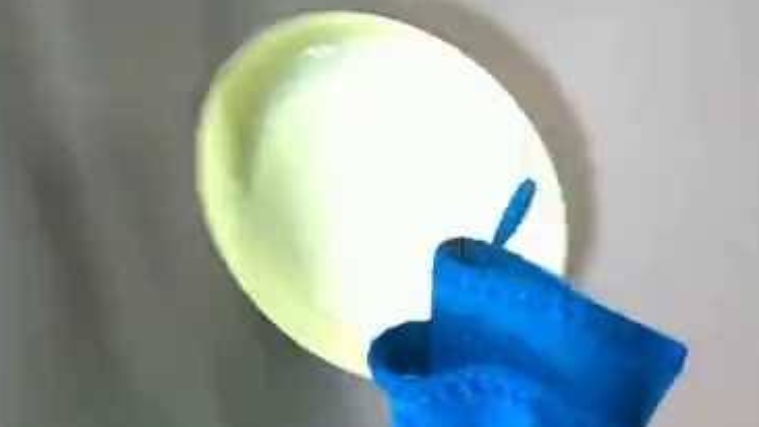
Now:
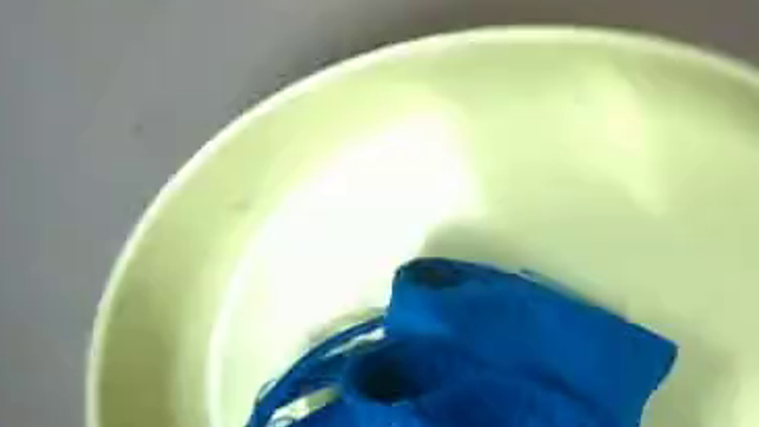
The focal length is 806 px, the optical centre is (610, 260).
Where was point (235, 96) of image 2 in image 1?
out of view
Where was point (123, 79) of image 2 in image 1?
out of view
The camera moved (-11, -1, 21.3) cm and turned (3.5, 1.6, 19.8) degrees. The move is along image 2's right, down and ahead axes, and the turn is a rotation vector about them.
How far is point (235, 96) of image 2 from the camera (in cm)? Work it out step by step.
Same point in image 1: out of view, so can't triangulate
Estimated depth ≈ 14.9 cm
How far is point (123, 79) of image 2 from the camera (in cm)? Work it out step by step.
Same point in image 1: out of view, so can't triangulate
Estimated depth ≈ 14.9 cm
